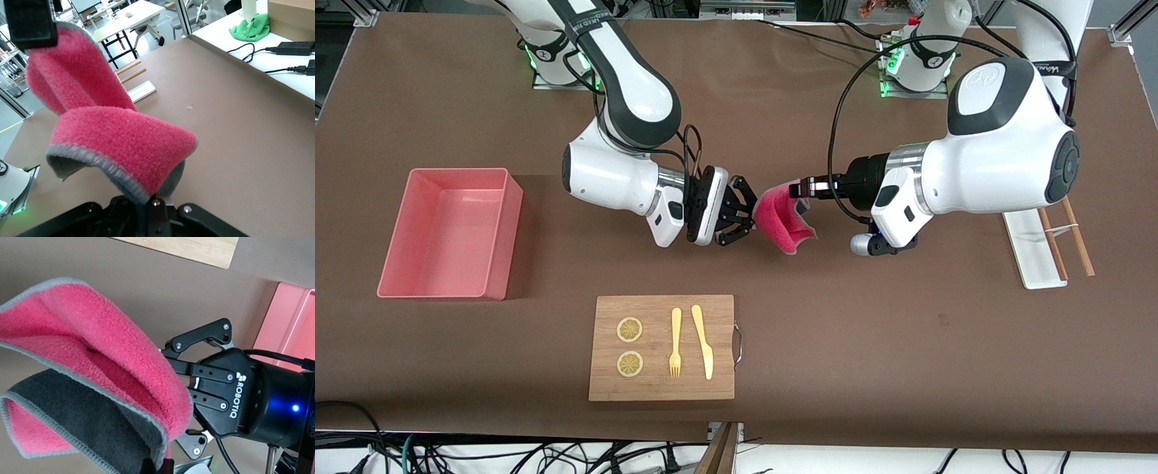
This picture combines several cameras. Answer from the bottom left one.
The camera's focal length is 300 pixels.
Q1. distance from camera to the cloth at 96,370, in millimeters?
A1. Approximately 154 mm.

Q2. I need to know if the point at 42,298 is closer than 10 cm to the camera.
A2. No.

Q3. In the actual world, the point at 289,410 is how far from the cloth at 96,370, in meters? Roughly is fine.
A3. Approximately 0.18 m.

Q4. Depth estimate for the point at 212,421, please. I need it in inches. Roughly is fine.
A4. Approximately 10 in.

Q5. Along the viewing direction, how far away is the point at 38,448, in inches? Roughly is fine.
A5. Approximately 8 in.

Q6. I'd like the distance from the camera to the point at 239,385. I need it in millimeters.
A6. Approximately 260 mm.

